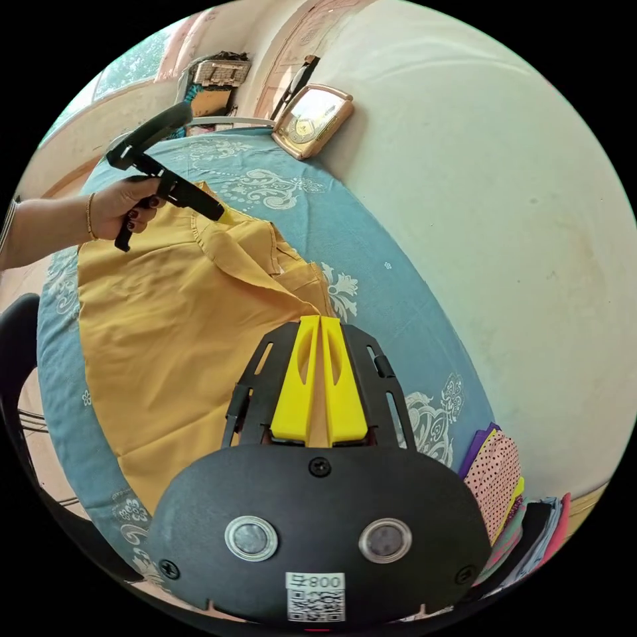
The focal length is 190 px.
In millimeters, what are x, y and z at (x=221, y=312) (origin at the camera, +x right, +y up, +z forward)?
(-152, 19, 261)

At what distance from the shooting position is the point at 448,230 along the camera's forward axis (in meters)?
0.42

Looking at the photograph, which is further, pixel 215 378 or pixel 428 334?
pixel 428 334

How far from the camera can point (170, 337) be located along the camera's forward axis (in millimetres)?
216

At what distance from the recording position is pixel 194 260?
0.27 metres

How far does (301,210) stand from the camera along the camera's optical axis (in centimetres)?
43.8

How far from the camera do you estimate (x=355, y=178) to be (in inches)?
22.49

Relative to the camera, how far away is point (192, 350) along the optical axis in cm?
22.3

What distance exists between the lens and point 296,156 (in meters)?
0.58

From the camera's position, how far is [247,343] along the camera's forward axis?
10.30 inches

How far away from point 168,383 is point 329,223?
19.14 inches

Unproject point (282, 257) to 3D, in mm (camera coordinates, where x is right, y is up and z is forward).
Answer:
(-76, 128, 340)

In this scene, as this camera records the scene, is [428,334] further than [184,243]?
Yes

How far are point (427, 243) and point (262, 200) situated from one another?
489 millimetres

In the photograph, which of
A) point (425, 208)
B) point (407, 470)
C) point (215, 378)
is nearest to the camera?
point (407, 470)

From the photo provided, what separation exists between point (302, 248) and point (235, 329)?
0.22 meters

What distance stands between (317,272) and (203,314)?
193mm

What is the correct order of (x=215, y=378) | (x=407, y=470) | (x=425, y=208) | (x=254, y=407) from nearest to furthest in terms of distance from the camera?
(x=407, y=470) → (x=254, y=407) → (x=215, y=378) → (x=425, y=208)

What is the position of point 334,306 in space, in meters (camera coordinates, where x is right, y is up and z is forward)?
(0.024, 0.034, 0.349)

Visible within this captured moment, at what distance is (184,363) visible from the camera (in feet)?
0.70

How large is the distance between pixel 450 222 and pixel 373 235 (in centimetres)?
23.6

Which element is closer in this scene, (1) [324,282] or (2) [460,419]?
(1) [324,282]

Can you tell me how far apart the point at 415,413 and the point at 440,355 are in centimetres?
17.7
